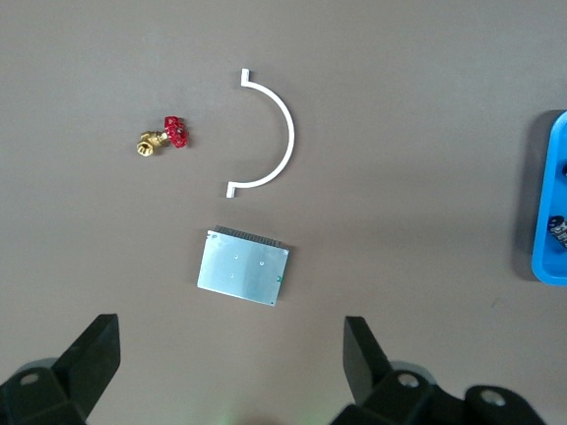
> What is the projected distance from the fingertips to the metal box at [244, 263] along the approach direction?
Something like 0.433 metres.
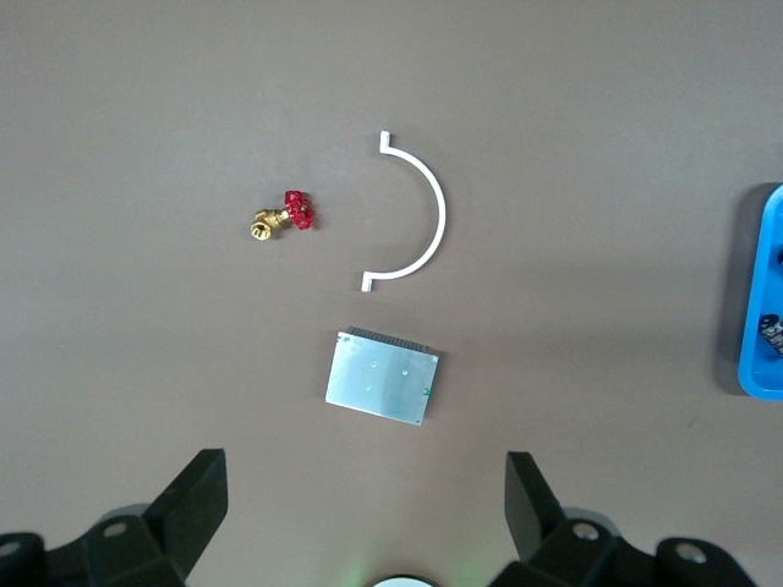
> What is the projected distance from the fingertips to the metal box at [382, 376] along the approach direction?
Something like 0.440 metres.
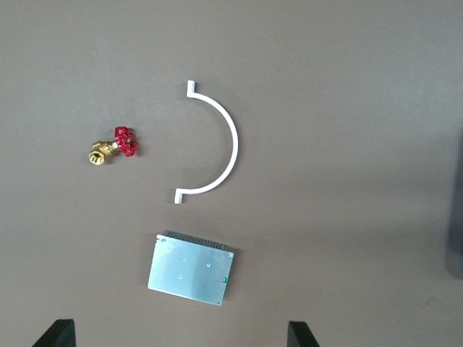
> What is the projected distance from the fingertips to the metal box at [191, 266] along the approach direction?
Something like 0.433 metres.
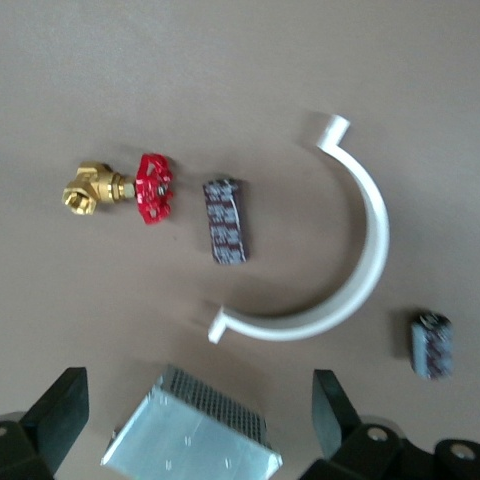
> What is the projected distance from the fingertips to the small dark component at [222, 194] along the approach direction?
Something like 0.125 metres.
